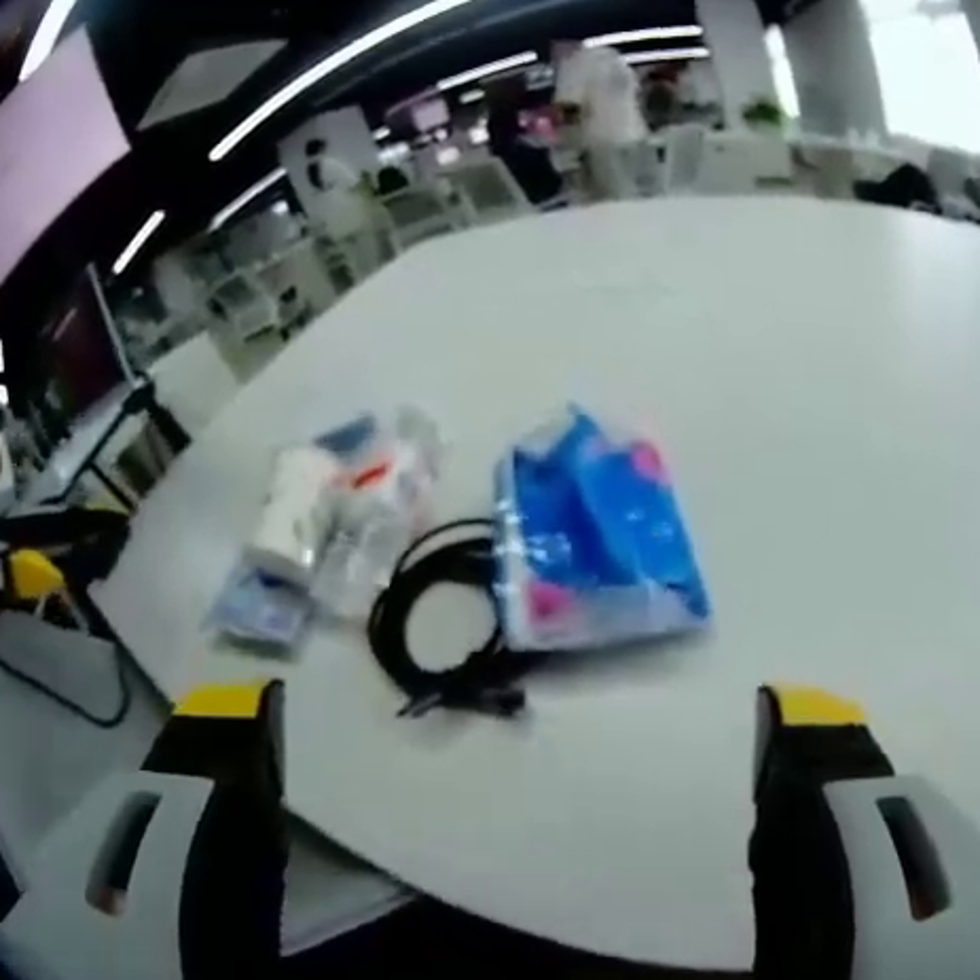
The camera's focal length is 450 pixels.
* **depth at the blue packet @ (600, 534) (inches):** 8.0
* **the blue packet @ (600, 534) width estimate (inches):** 4.3
